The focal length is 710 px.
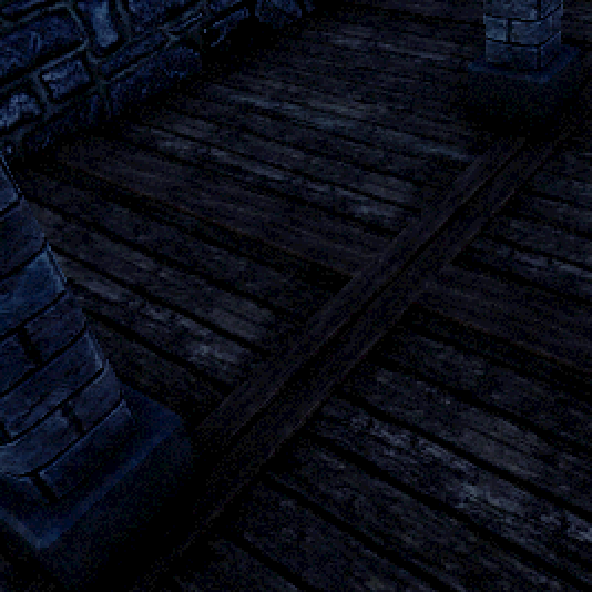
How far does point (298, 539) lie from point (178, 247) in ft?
6.16

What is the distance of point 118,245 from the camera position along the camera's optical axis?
4.05 metres

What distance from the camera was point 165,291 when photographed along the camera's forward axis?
367cm

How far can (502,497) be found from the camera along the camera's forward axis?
8.05ft

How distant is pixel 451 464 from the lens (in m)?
2.60

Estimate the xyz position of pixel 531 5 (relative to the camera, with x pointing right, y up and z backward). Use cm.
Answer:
(132, 163, -369)

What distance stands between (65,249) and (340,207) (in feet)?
4.90

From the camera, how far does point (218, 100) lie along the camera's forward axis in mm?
5227

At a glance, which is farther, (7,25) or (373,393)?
(7,25)

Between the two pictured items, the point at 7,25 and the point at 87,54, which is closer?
the point at 7,25

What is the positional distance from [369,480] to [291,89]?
3336 millimetres

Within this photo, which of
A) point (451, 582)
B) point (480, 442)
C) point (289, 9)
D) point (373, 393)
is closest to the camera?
point (451, 582)

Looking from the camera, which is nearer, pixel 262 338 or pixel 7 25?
pixel 262 338

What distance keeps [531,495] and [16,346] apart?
168 centimetres

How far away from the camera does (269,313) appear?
3391mm

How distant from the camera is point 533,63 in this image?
391 centimetres

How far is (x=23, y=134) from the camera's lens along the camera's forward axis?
488 cm

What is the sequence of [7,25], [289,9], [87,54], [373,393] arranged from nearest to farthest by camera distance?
[373,393] < [7,25] < [87,54] < [289,9]

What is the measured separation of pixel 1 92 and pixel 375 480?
350 centimetres

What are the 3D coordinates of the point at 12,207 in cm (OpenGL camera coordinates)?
(-69, 23, -193)

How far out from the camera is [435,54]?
5208 millimetres

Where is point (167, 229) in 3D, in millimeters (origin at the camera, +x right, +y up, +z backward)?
(-668, 382, -4077)

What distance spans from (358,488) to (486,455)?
0.48 metres
